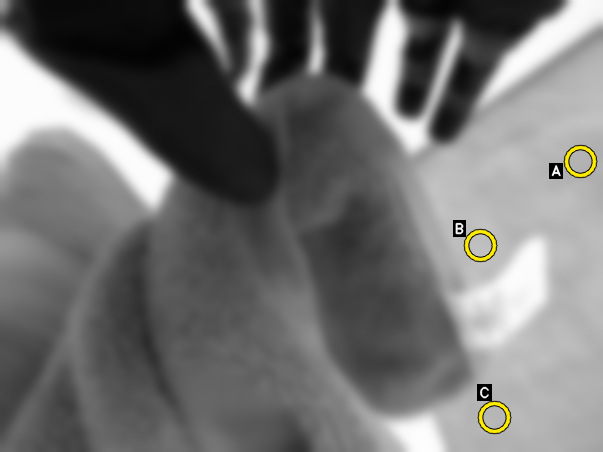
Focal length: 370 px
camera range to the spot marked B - 0.643 meters
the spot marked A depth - 0.608 meters
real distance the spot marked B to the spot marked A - 0.208 meters
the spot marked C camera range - 0.510 meters
